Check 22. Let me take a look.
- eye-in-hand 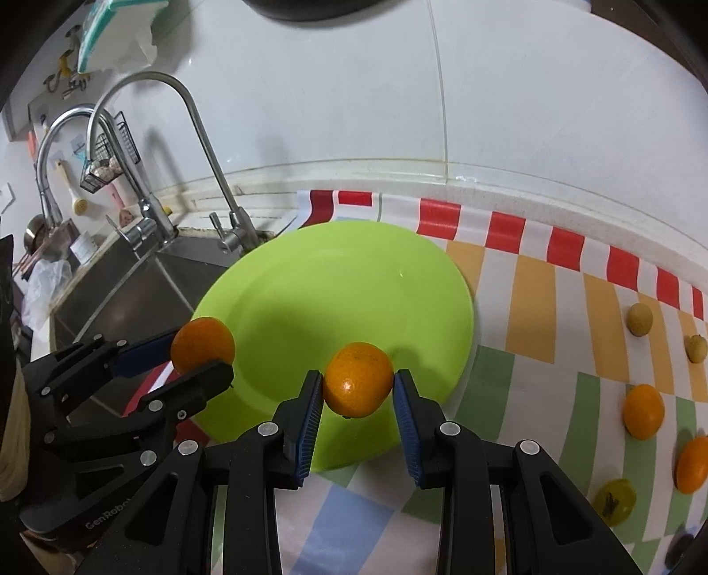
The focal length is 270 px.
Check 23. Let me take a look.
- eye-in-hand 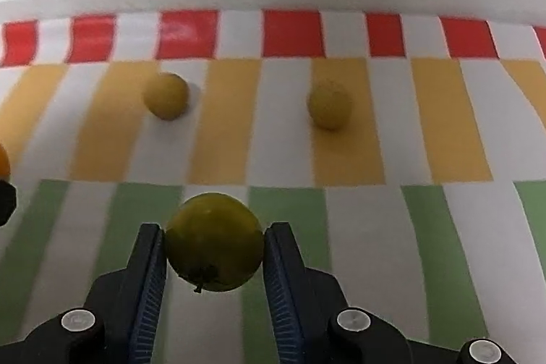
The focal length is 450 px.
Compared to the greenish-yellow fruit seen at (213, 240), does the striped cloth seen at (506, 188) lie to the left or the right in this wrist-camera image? right
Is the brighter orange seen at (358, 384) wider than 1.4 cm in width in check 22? Yes
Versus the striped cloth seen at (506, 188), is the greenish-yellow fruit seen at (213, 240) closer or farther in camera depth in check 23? closer
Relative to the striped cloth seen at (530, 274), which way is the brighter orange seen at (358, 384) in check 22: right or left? left
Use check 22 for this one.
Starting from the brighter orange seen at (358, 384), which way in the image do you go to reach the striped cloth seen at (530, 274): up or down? up
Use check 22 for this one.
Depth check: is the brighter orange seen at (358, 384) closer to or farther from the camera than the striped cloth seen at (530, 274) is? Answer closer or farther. closer
